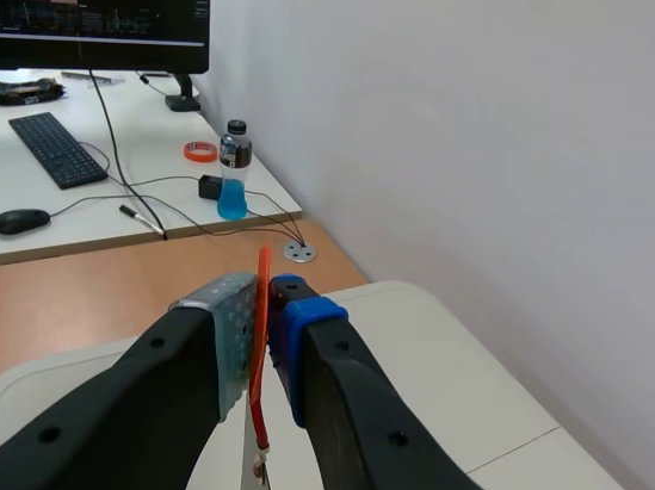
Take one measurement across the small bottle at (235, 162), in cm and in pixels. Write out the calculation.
Real size ≈ 22.2 cm
Edge pixels: (233, 220), (237, 121)
Size in the image = sqrt((237 - 233)^2 + (220 - 121)^2) = 99 px
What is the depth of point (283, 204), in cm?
114.9
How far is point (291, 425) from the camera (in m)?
0.455
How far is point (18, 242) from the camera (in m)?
0.890
